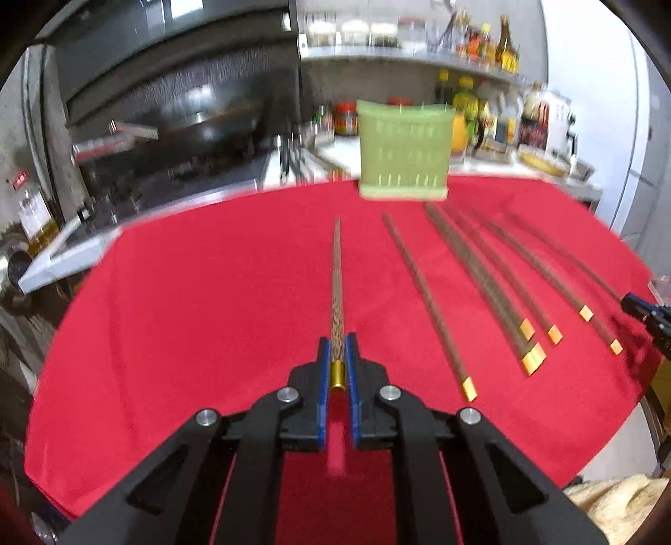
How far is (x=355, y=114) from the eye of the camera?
0.659 m

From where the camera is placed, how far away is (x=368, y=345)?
18.5 cm

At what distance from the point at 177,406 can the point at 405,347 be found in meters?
0.178

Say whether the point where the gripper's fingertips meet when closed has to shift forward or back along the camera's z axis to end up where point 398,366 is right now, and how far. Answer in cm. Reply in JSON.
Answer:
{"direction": "forward", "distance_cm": 4.0}

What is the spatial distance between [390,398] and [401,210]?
30.0 cm

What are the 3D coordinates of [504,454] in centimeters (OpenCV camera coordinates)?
(4.3, 4.4, 4.4)

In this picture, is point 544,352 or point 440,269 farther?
point 440,269

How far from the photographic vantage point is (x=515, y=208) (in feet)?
1.098

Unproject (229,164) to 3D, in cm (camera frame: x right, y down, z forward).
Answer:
(-26.0, -29.2, 55.2)

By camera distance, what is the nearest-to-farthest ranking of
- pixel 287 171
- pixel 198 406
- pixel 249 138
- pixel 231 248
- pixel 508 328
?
pixel 198 406 → pixel 508 328 → pixel 231 248 → pixel 287 171 → pixel 249 138

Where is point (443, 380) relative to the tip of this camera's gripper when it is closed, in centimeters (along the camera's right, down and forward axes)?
(7.5, 3.2, 2.7)

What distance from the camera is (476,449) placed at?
0.155 feet

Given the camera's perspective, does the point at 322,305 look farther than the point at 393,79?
No

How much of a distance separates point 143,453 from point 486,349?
271 mm

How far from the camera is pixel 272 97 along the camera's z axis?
0.631 metres

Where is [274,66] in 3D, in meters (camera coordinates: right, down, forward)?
(-0.180, -0.654, 0.560)

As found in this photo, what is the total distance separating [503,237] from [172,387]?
0.389 m

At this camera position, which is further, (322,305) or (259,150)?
(259,150)

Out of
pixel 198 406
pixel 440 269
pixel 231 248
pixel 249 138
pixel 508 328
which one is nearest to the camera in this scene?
pixel 198 406

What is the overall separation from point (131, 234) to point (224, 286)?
0.991ft

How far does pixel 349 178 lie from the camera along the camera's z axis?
1.409ft

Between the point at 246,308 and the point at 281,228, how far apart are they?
0.131m

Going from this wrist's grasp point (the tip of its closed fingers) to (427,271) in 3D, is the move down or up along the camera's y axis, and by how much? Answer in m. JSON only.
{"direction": "up", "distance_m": 0.046}

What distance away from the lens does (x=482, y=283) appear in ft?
0.712

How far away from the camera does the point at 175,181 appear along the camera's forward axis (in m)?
0.537

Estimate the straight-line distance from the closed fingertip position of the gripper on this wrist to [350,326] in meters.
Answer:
0.070

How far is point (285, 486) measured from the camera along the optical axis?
114mm
